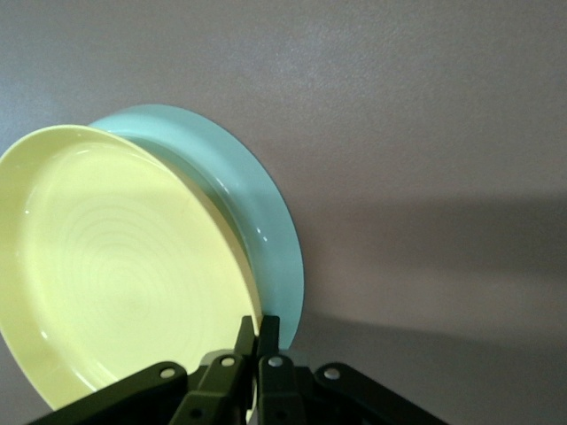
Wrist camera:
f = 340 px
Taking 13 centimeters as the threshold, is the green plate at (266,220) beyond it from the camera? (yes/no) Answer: yes
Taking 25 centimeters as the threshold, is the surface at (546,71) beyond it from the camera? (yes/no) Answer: no
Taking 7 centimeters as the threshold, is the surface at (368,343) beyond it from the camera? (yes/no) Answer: yes
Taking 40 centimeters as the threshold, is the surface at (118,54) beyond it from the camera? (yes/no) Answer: no
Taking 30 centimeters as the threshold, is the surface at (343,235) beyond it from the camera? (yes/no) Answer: no
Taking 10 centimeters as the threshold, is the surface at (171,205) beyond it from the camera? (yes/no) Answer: yes
